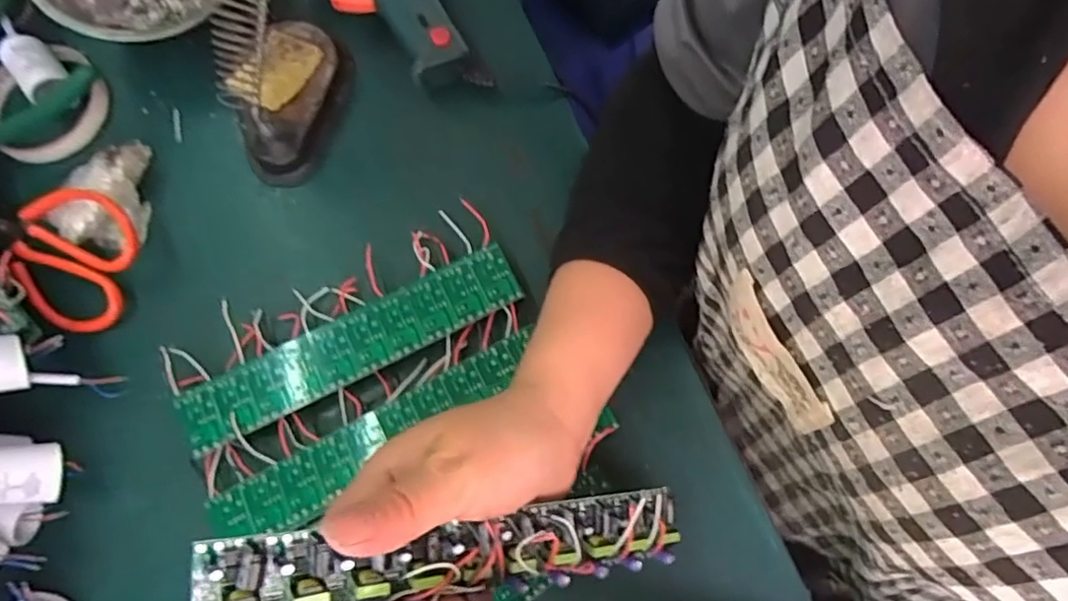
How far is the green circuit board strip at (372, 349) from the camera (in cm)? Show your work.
Edges: (184, 428), (513, 270)
Actual size ≈ 21.3 cm
Size in the image = √((513 - 184)² + (428 - 270)²) = 365 px
Focal length ≈ 630 px
Depth = focal length × actual size / size in the image = 630 × 21.3 / 365 = 36.8 cm
